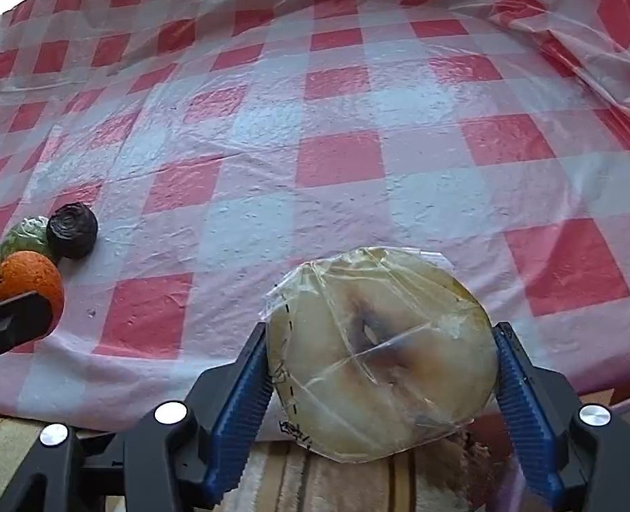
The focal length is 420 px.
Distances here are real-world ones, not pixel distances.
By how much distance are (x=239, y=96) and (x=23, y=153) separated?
0.302 metres

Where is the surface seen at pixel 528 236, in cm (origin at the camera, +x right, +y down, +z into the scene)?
(11.1, -0.9, 20.1)

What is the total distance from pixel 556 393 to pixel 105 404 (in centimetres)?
19.9

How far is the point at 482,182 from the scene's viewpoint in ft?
0.766

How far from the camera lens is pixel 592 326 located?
0.526 feet

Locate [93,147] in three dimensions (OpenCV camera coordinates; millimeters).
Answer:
(-226, -103, 372)

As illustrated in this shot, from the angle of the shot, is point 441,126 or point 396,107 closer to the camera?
point 441,126

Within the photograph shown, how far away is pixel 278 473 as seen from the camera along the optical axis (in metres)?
0.159

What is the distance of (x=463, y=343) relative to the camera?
10.4 centimetres

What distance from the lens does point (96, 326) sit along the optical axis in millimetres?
225

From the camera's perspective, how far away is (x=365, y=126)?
0.957 feet

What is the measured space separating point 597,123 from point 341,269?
10.05 inches

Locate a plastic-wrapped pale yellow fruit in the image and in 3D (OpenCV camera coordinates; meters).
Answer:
(380,351), at (0.017, 0.025, 0.107)

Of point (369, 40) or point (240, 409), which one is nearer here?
point (240, 409)

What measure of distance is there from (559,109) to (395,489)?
28.2 cm

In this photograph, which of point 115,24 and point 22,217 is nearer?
point 22,217

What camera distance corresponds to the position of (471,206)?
0.732ft

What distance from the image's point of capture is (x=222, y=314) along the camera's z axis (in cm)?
21.2
